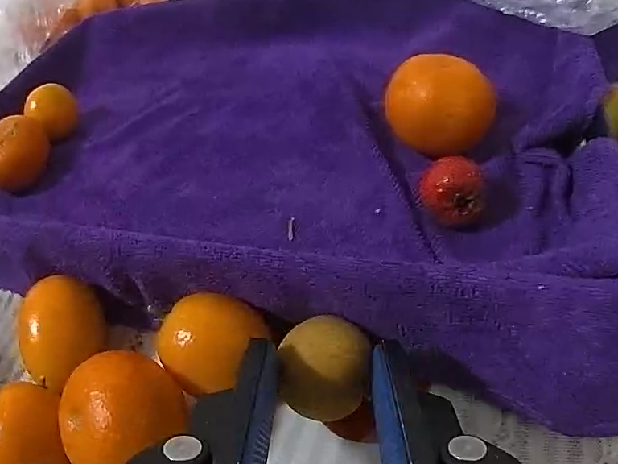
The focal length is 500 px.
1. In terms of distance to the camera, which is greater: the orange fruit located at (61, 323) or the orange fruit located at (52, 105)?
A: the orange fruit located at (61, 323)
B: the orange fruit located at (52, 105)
B
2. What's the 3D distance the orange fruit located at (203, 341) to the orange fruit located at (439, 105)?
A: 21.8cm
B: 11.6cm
B
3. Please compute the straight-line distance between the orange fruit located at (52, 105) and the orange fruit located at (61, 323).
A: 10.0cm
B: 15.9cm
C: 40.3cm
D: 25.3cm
B
